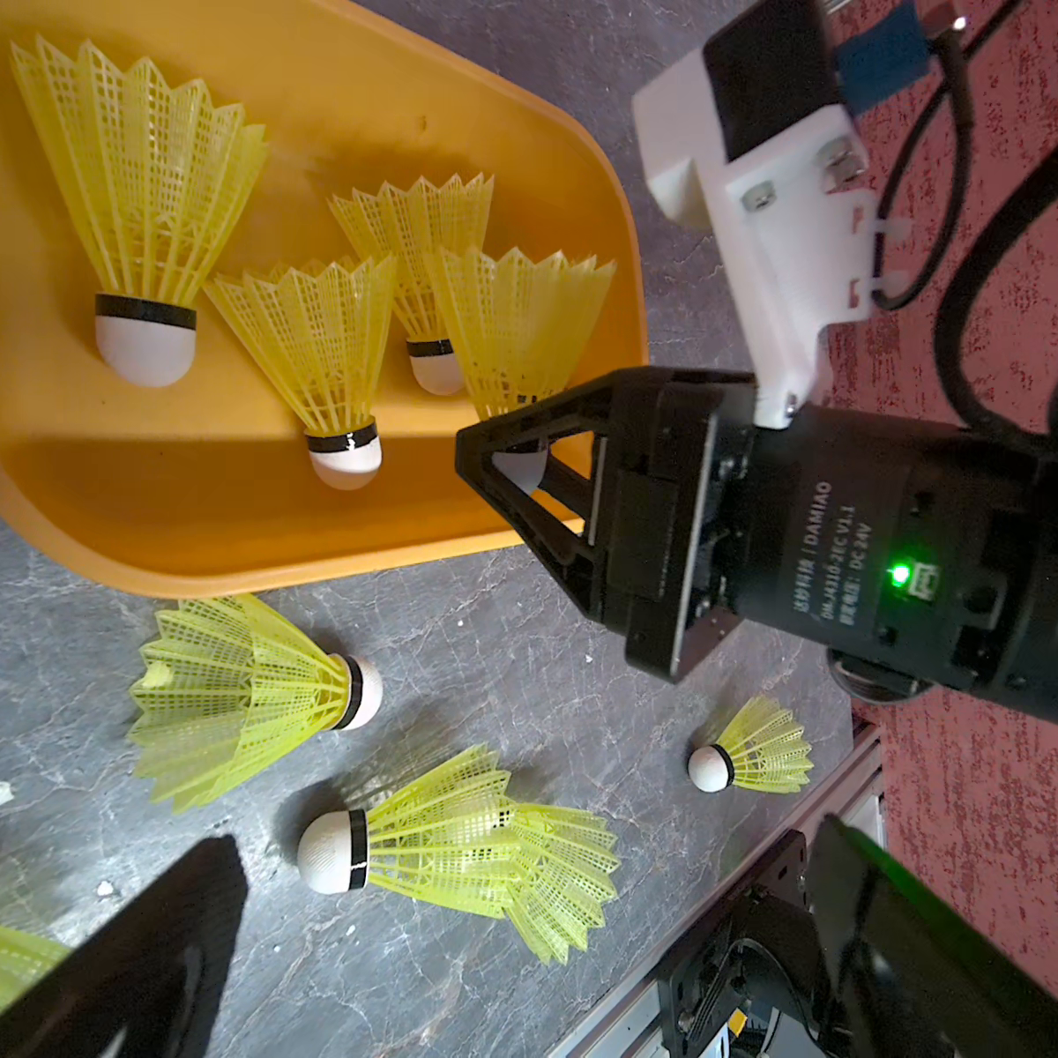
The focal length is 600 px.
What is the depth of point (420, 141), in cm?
24.3
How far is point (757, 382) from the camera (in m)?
0.142
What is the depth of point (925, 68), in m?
0.130
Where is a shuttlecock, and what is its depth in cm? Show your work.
Pixel: (157, 160)
Edges: (72, 219), (265, 160)
Span in the image = sqrt((265 - 72)**2 + (219 - 160)**2) = 202 px
Actual span ~ 5.6 cm
Distance from the camera = focal length * actual span / span in the image = 600 * 5.6 / 202 = 16.6 cm
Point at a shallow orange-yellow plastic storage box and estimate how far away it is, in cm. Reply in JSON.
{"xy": [162, 490], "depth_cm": 20.1}
